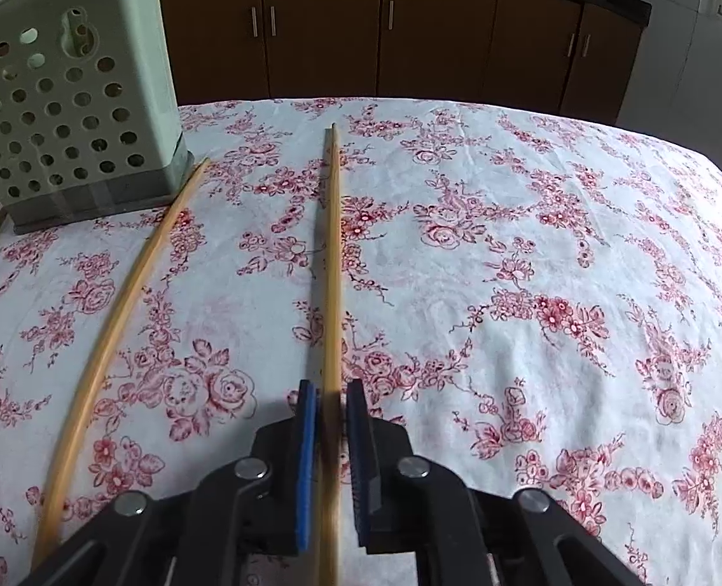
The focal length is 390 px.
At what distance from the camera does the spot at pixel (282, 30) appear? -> Approx. 102.5 centimeters
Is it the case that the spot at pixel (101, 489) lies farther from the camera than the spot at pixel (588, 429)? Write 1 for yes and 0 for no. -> 0
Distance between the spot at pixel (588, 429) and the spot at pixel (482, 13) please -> Approx. 141.1 centimeters
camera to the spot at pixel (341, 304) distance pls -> Approx. 15.7 centimeters
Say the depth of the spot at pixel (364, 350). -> Approx. 14.3 centimeters
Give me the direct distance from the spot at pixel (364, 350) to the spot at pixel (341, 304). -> Approx. 2.3 centimeters
